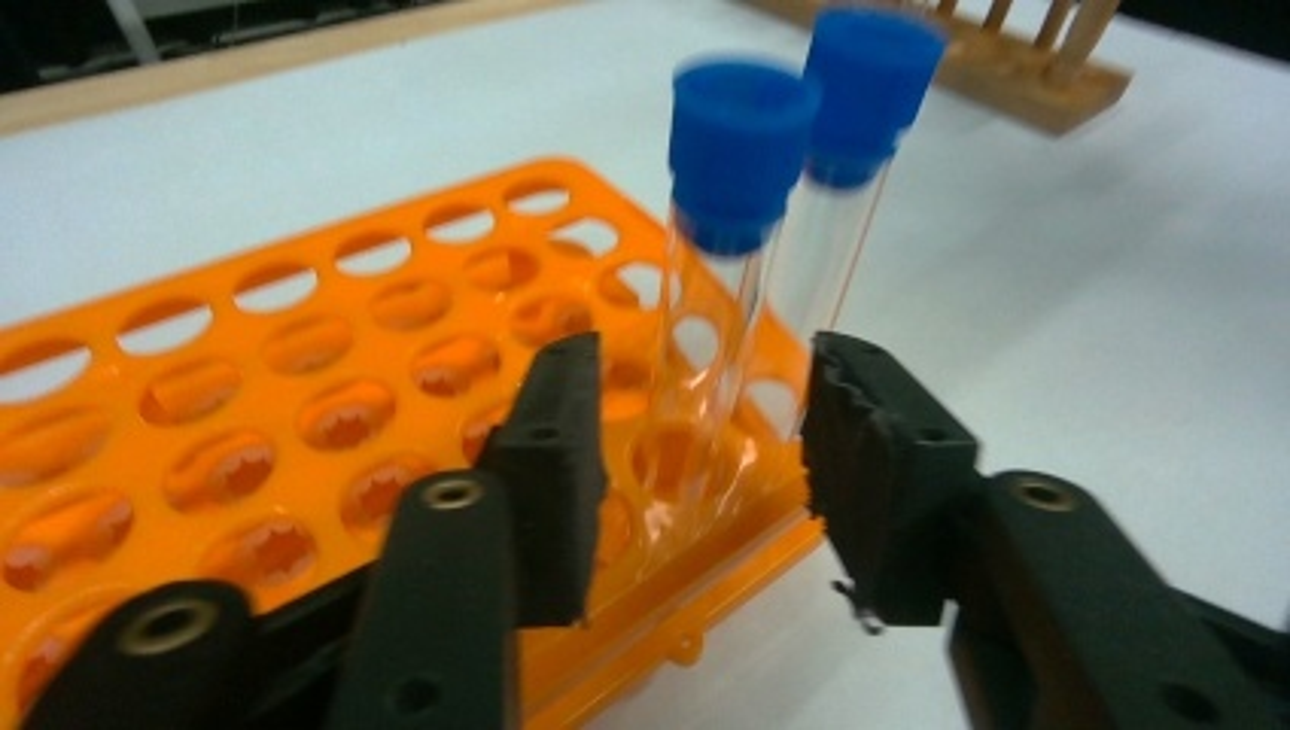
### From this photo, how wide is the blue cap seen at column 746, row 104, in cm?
1.5 centimetres

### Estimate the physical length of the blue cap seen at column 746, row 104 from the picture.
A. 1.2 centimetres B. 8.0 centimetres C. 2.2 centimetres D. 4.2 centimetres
C

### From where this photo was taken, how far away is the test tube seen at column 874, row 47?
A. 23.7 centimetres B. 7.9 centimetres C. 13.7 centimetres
B

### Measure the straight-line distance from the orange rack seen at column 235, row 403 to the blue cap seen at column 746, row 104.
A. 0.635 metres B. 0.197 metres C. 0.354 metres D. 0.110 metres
D

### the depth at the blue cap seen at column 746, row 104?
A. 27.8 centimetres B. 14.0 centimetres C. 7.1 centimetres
C

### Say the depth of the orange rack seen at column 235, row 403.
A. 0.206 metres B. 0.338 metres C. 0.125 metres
C

